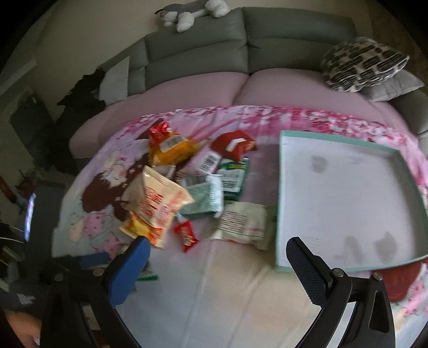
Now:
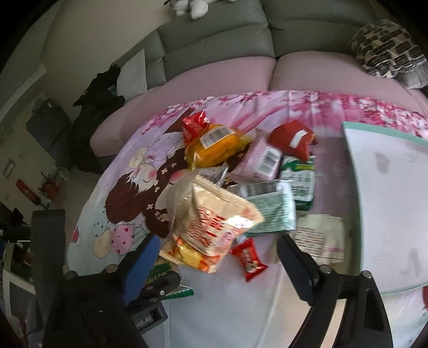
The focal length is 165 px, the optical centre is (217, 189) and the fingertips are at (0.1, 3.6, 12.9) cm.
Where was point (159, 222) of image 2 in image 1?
[123, 210]
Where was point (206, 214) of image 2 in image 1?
[150, 192]
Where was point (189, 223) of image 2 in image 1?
[140, 199]
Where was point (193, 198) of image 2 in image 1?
[143, 181]
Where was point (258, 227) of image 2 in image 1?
[191, 209]
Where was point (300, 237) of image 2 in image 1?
[225, 218]
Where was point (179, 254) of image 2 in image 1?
[133, 228]
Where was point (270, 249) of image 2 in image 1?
[205, 228]
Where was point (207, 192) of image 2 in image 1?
[152, 177]
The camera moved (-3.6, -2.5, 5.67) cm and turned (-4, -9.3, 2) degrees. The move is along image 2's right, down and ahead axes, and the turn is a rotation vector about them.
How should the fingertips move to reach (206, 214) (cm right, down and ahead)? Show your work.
Match in image 1: (150, 192)
Lens distortion: small
With the camera's turn undone = (150, 192) rotated by (4, 9.3, -2) degrees = (179, 182)
Shift in y = 182 − 214 = -32 px
Pixels from centre = 182 − 189 = -7 px
Depth = (focal length × move down − pixels from centre × move ahead) ÷ shift = (165 × (-2.5) − (-7) × 5.67) ÷ (-32) = (-412.5 − (-39.69)) ÷ (-32) = -372.81 ÷ (-32) = 11.7 cm
Right of the camera = (x − centre x) × depth ÷ focal length = (206 − 217) × 11.7 ÷ 165 = -0.8 cm
Down from the camera = (y − centre y) × depth ÷ focal length = (214 − 189) × 11.7 ÷ 165 = 1.8 cm
From the fingertips = (right, down, depth) − fingertips = (-0.8, 1.8, 11.7) − (0.1, 3.6, 12.9) = (-0.9, -1.8, -1.2) cm
Is that point where the fingertips would close? no
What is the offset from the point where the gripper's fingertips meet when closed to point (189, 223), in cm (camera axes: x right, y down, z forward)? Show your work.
Match in image 1: (140, 199)
Lens distortion: small
With the camera's turn undone = (140, 199) rotated by (4, 9.3, -2) degrees = (171, 189)
Shift in y = 189 − 223 = -34 px
Pixels from centre = 189 − 189 = 0 px
Depth = (focal length × move down − pixels from centre × move ahead) ÷ shift = (165 × (-2.5) − 0 × 5.67) ÷ (-34) = (-412.5 − 0) ÷ (-34) = -412.5 ÷ (-34) = 12.1 cm
Right of the camera = (x − centre x) × depth ÷ focal length = (189 − 217) × 12.1 ÷ 165 = -2.1 cm
Down from the camera = (y − centre y) × depth ÷ focal length = (223 − 189) × 12.1 ÷ 165 = 2.5 cm
From the fingertips = (right, down, depth) − fingertips = (-2.1, 2.5, 12.1) − (0.1, 3.6, 12.9) = (-2.2, -1.1, -0.8) cm
Is that point where the fingertips would close? maybe
